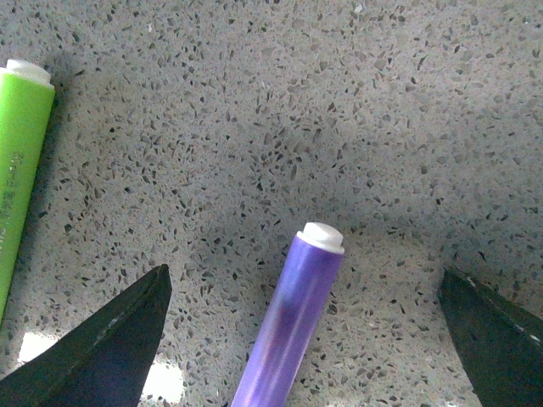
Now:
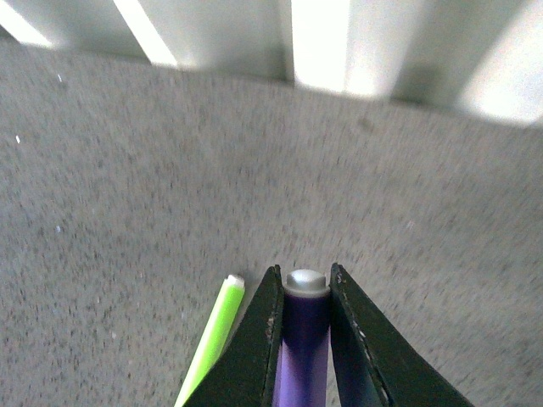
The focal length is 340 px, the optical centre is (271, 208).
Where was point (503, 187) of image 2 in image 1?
out of view
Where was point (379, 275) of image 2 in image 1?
[330, 25]
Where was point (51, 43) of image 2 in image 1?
out of view
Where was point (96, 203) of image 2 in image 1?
out of view
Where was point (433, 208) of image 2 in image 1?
out of view
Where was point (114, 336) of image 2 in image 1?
out of view
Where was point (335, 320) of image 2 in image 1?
on the gripper
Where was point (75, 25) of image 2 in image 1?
out of view
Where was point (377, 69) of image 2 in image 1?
out of view
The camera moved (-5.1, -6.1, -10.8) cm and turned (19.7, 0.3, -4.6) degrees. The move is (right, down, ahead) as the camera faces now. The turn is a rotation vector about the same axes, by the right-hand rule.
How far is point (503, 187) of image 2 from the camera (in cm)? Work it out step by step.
Match in image 1: out of view, so can't triangulate
Estimated depth ~ 23.7 cm
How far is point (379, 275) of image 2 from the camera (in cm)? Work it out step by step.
Match in image 1: (330, 25)
Lens distortion: small
Without the rotation = (330, 25) rotated by (-19.7, -0.3, 4.6) degrees = (330, 161)
Parallax in y = 161 - 275 = -114 px
Pixels from centre = 161 - 208 = -47 px
Depth = (focal length * move down - pixels from centre * move ahead) / parallax = (340 * (-6.1) - (-47) * (-10.8)) / (-114) = (-2074 - 507.6) / (-114) = -2581.6 / (-114) = 22.6 cm
